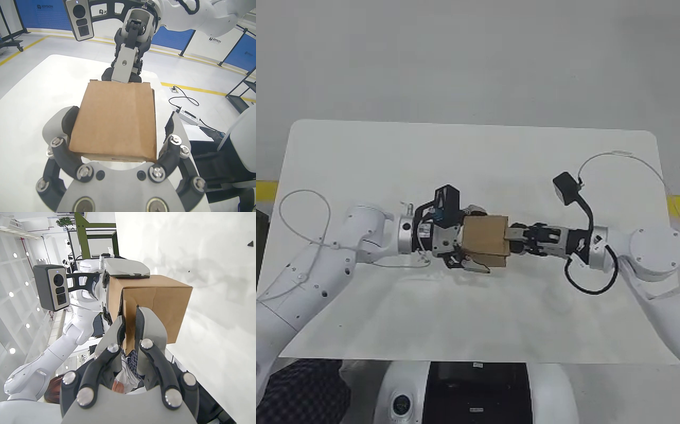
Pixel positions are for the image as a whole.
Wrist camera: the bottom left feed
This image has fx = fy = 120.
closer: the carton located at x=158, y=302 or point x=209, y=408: carton located at x=158, y=302
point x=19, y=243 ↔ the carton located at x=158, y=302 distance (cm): 760.4
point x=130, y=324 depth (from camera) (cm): 12.5
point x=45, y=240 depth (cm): 511.6
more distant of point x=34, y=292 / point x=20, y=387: point x=34, y=292
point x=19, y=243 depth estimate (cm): 491.9
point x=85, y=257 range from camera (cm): 77.8
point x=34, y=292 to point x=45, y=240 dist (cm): 242.4
